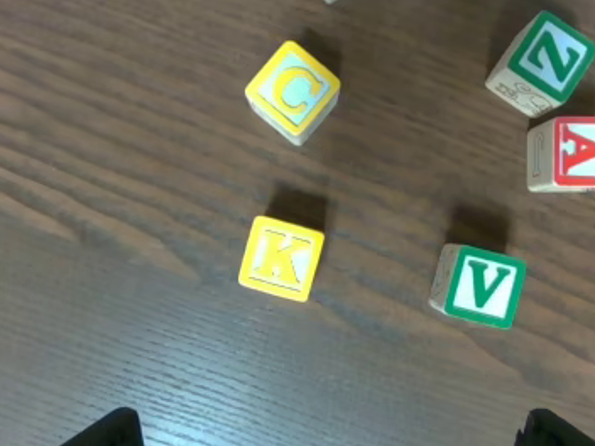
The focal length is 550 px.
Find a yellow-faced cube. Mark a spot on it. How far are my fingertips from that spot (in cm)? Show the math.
Where the fingertips would meet: at (321, 441), depth: about 9.5 cm
Yellow-faced cube: at (279, 264), depth: about 22.8 cm
Forward = object depth - fingertip depth = 22.8 - 9.5 = 13.3 cm
Right of the fingertips: about -1.9 cm
Down from the fingertips: about -2.7 cm
Distance = sqrt(forward^2 + right^2 + down^2) = sqrt(13.3^2 + (-1.9)^2 + (-2.7)^2) = 13.7 cm
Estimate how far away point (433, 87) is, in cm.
25.8
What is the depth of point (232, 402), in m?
0.26
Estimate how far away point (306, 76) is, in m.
0.23
